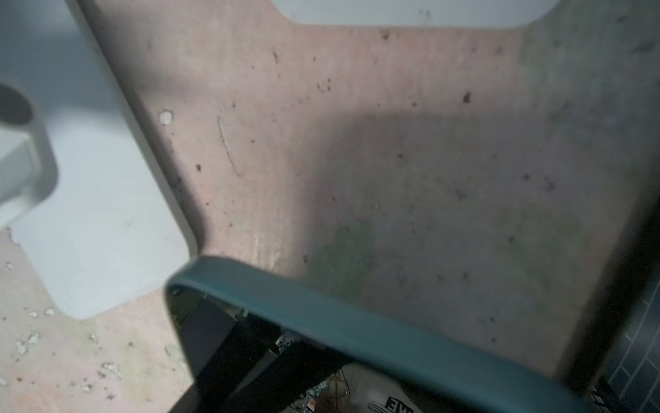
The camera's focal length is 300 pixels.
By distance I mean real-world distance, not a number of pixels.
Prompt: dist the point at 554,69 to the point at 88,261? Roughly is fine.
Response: 0.15 m

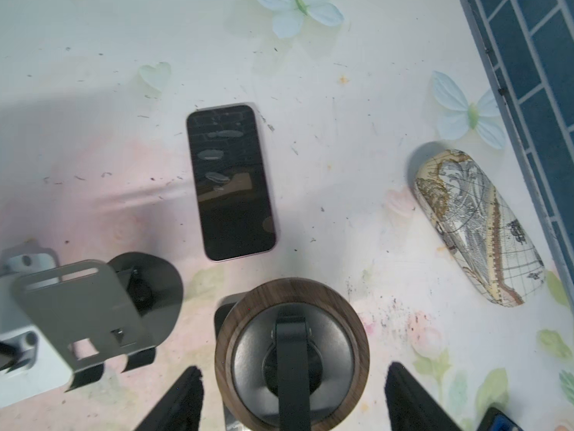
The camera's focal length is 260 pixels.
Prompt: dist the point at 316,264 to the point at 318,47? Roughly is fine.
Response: 0.24 m

